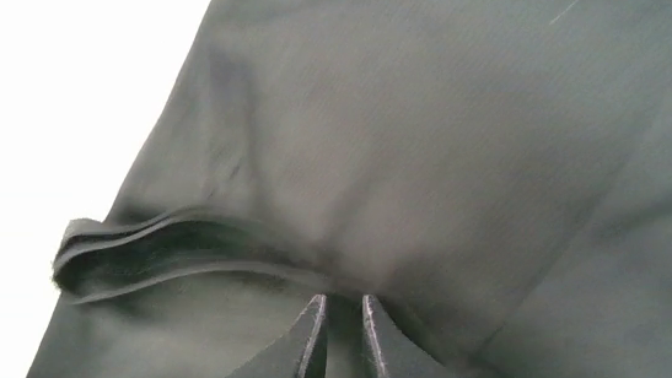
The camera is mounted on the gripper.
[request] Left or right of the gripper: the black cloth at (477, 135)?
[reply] Right, no doubt.
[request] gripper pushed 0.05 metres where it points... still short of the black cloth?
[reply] Nope
